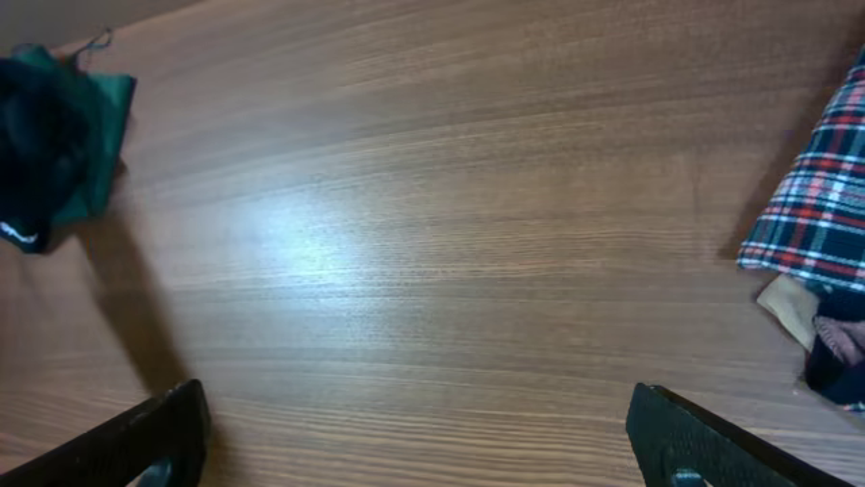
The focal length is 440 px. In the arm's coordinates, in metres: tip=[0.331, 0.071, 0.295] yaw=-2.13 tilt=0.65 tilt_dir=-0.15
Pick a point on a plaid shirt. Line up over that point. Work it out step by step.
Plaid shirt: at (803, 242)
Spot straight below the gripper: (531, 336)
Error right in the picture ≈ 0.193 m
Error up in the picture ≈ 0.069 m
Picture right, in the arm's axes = (cos(yaw), sin(yaw)) = (cos(-2.13), sin(-2.13)) = (-0.531, -0.848)
Picture up, in the arm's axes = (-sin(yaw), cos(yaw)) = (0.848, -0.531)
Move = error right × picture right + error up × picture up = 0.193 × (-0.531, -0.848) + 0.069 × (0.848, -0.531) = (-0.044, -0.200) m
Target = tip + move = (0.331, 0.071) + (-0.044, -0.200) = (0.287, -0.129) m
Length of the move = √((-0.044)² + (-0.200)²) = 0.205 m
Lined up to begin with (within 0.02 m)? 0.205 ≥ 0.02, so no
